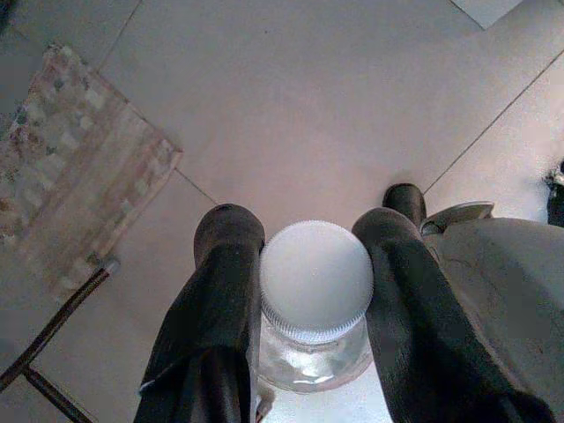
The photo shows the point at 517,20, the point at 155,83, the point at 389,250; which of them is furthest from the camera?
the point at 155,83

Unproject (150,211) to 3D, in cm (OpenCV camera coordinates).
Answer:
(-26.3, 0.2, 68.9)

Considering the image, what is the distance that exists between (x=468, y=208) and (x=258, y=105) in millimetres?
409

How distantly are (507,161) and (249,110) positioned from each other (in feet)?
1.42

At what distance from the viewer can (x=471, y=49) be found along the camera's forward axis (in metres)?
0.55

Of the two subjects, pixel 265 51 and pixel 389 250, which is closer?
pixel 389 250

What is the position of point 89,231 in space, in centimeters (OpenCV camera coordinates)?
(-39.9, 4.4, 71.9)

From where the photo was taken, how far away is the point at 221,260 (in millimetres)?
75

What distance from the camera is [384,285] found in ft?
0.24

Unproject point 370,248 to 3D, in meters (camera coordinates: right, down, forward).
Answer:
(0.021, 0.010, 0.087)

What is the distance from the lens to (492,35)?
541 millimetres

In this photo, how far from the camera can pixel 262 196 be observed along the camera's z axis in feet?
2.11

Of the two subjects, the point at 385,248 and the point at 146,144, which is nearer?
the point at 385,248

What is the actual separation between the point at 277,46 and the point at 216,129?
0.17m

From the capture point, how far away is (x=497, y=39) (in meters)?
0.54

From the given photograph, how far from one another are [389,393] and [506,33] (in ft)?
2.09

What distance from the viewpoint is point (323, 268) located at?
0.08m

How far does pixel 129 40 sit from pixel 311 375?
70.1 centimetres

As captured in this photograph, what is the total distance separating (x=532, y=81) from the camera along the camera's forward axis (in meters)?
0.55

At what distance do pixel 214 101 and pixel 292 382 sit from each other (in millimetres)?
588

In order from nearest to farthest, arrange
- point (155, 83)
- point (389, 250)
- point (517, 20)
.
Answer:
1. point (389, 250)
2. point (517, 20)
3. point (155, 83)

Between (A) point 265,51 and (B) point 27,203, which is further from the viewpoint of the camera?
(B) point 27,203

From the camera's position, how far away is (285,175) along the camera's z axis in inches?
24.74
